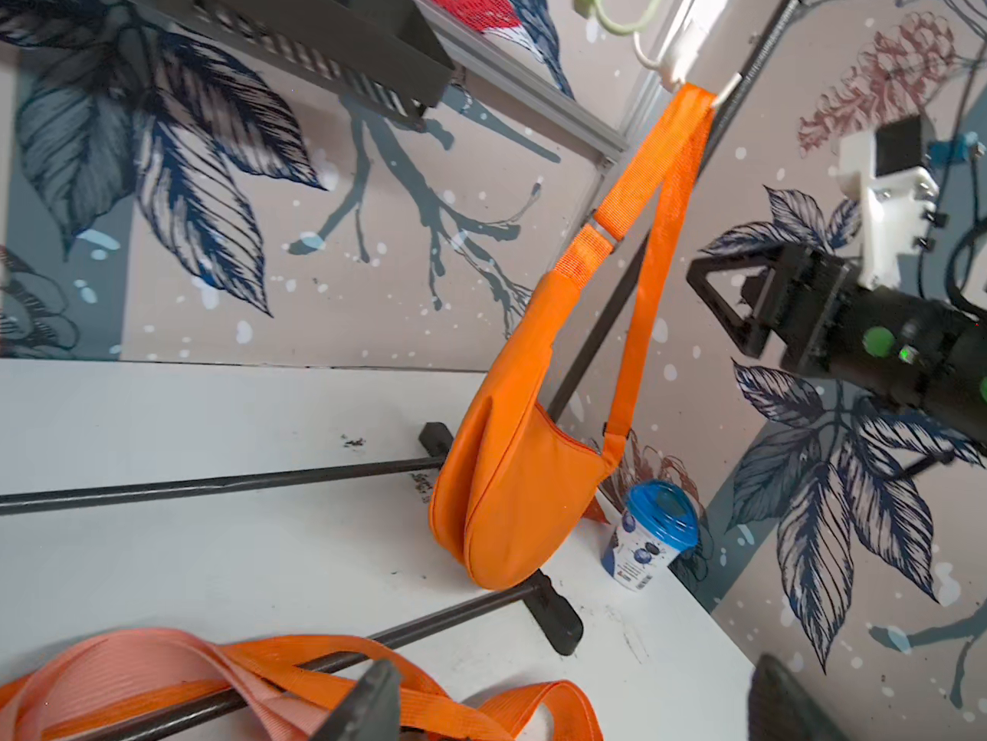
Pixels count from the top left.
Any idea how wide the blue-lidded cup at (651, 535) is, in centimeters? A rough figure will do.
8 cm

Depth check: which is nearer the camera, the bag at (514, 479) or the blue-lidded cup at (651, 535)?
the bag

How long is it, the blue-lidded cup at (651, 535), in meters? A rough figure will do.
0.13 m

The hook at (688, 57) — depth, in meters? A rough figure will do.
0.38 m

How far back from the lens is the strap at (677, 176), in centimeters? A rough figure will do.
42 cm

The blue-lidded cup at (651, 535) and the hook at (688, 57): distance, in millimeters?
448 mm

